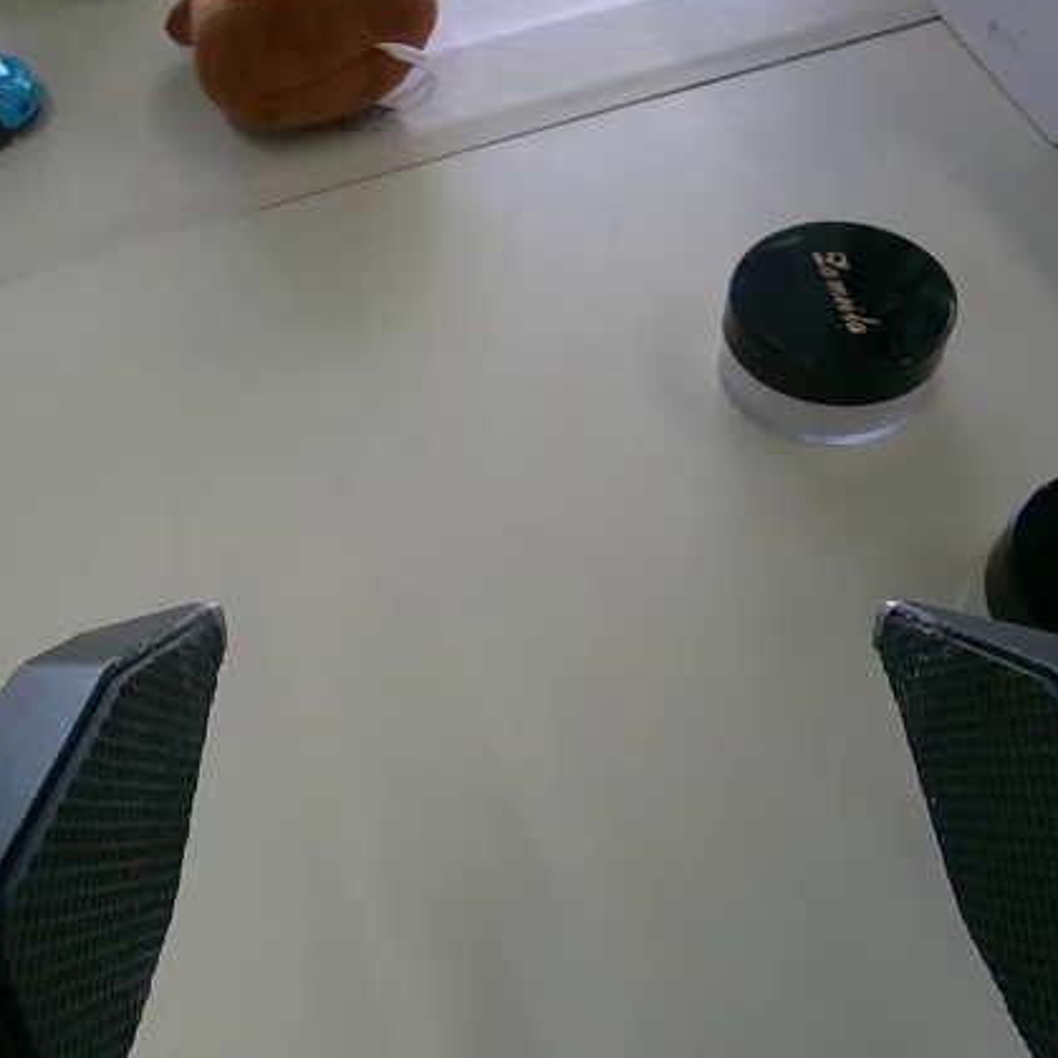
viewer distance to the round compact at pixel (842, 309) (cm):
23
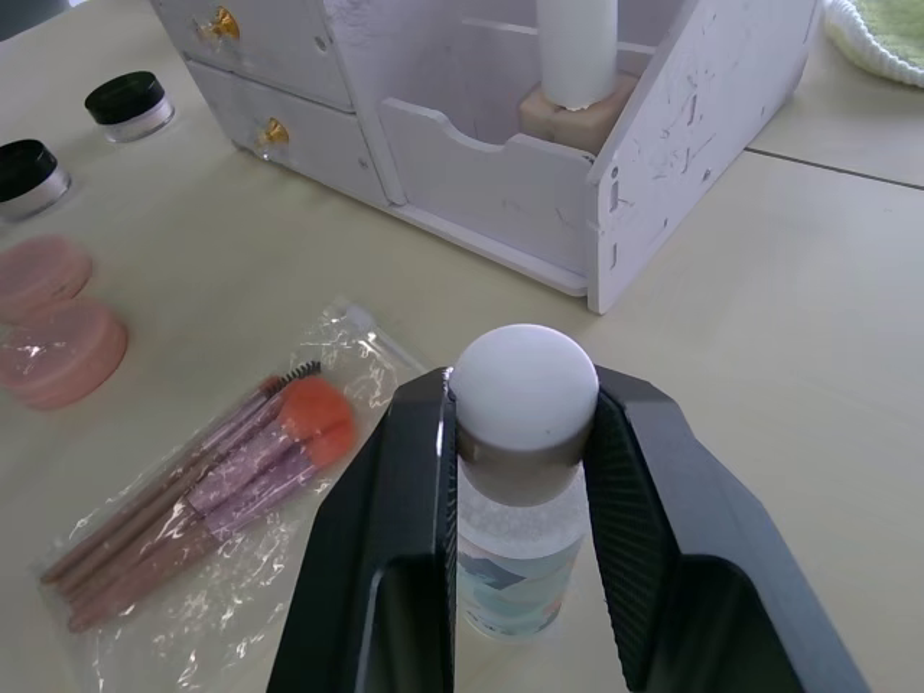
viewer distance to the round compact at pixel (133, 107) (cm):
39
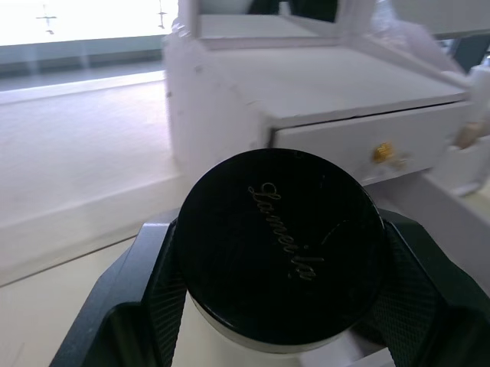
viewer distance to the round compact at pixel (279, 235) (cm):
7
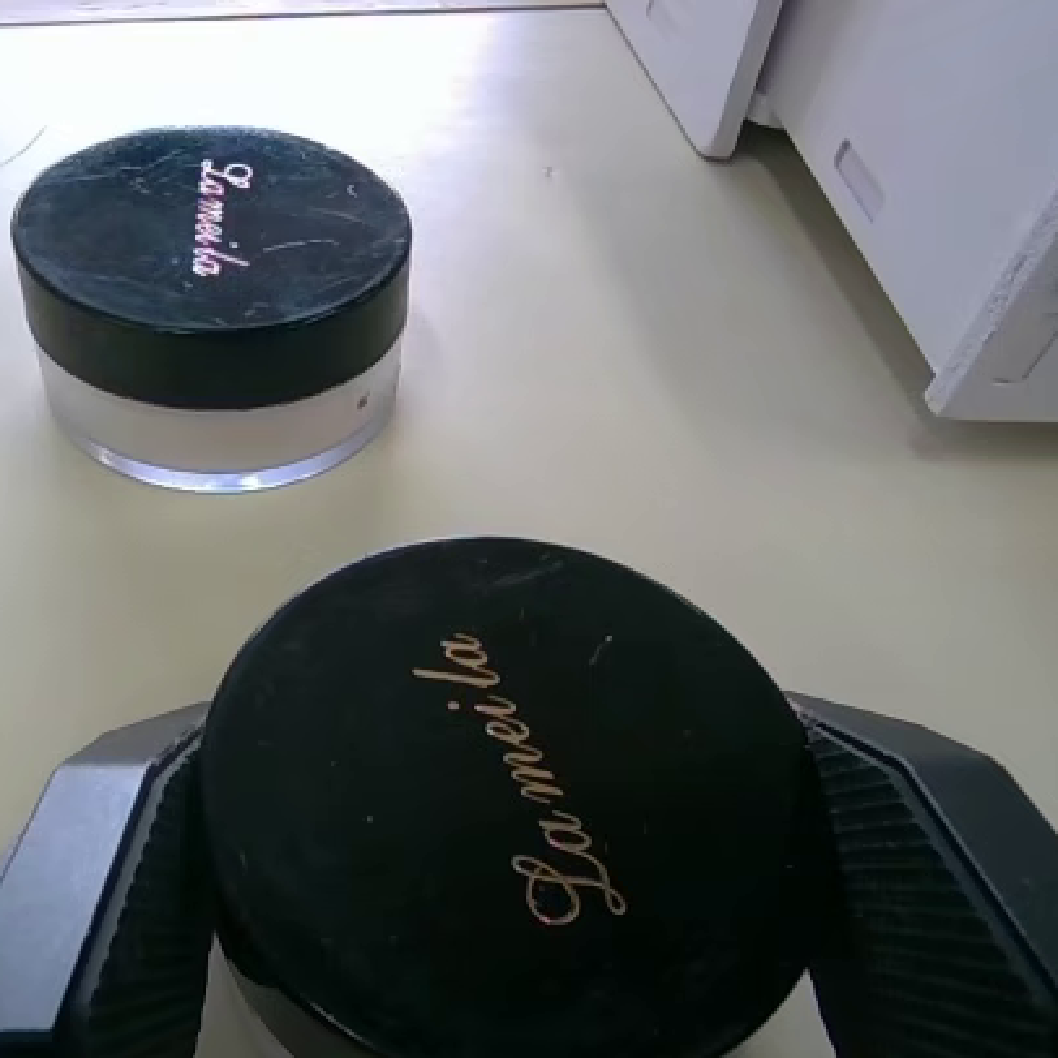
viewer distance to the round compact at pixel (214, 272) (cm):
13
